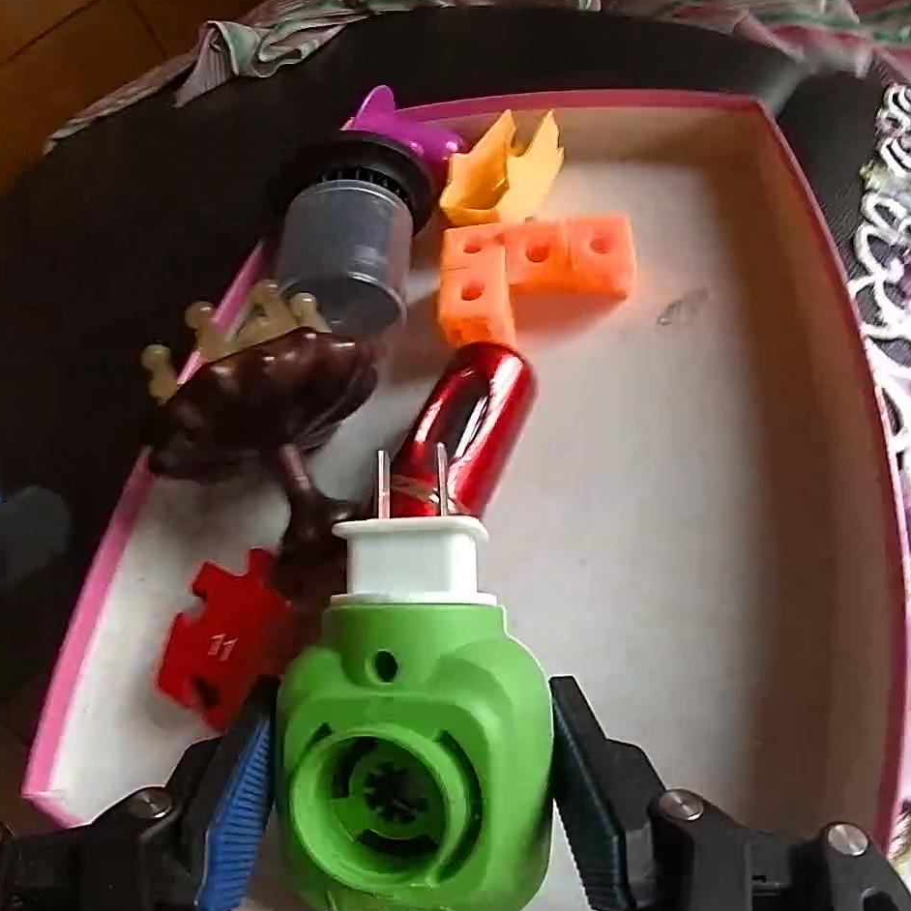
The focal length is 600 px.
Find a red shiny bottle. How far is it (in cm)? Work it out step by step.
Location: (474, 426)
Edges: (418, 415), (508, 456)
Size in pixels = √((508 - 418)² + (456 - 415)²) = 99 px
Real size ≈ 2.4 cm
Depth = focal length · real size / size in pixels = 600 · 2.4 / 99 = 14.5 cm
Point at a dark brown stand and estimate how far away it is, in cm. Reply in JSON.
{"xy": [259, 415], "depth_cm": 13.0}
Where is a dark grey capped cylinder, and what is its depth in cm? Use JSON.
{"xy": [343, 240], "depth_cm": 16.2}
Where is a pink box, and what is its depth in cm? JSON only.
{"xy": [763, 386], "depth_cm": 14.3}
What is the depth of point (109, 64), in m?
0.655
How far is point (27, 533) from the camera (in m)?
0.119
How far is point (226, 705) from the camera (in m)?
0.132
